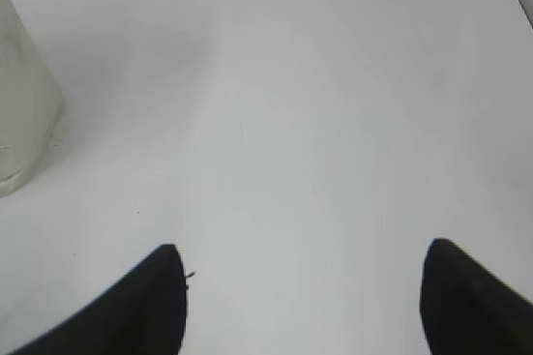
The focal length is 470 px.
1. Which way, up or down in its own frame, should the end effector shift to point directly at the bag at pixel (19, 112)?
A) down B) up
A)
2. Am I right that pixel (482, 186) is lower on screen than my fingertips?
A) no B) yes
A)
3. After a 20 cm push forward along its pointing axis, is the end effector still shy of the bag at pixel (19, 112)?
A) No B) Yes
B)
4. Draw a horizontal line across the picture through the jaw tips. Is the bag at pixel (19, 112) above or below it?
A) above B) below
A)
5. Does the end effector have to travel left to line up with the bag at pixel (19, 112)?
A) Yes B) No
A)
